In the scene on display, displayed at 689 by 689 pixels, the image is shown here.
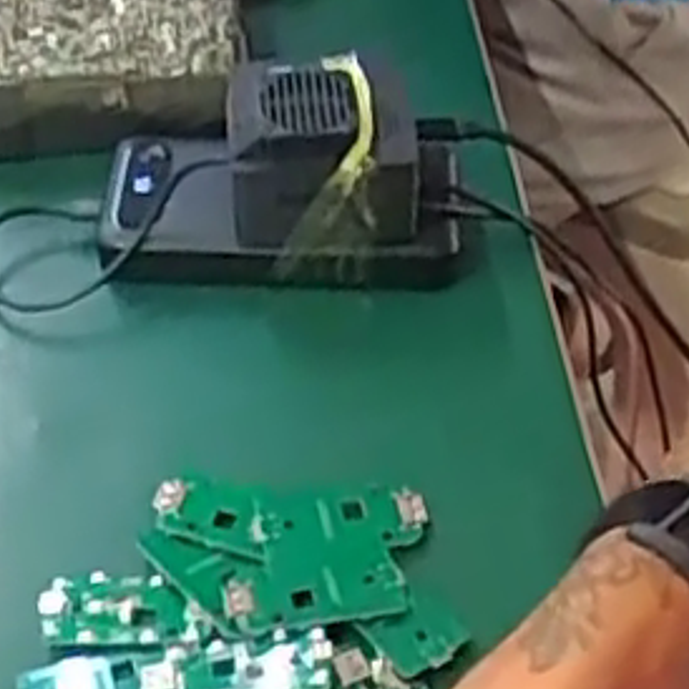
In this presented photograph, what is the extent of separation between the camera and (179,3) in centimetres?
71.4

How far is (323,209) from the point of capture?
1.935 feet

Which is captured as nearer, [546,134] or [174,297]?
[174,297]

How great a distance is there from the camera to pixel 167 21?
703 mm

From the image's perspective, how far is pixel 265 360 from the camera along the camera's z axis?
1.972ft

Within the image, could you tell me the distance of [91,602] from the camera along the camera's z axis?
0.52m

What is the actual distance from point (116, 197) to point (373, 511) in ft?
0.64

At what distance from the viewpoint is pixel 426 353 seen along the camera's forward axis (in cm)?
60.3

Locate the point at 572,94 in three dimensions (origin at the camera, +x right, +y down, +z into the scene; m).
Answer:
(0.150, -0.165, 0.944)

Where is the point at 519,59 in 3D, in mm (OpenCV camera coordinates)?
(114, -186, 929)

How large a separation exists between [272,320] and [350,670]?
17.9 centimetres

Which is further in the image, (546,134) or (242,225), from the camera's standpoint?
(546,134)

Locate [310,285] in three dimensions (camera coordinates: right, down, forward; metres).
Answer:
(-0.015, -0.026, 0.625)

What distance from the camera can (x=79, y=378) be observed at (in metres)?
0.60

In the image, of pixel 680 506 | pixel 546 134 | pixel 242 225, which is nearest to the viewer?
pixel 680 506

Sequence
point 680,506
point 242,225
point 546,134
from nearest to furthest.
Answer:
point 680,506 → point 242,225 → point 546,134

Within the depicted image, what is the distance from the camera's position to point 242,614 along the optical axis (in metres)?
0.51

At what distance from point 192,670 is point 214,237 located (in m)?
0.19

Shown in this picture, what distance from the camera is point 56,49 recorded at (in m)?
0.71

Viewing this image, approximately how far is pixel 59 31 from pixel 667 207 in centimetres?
48.2

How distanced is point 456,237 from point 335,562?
0.17 meters

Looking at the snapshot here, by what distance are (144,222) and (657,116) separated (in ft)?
1.55
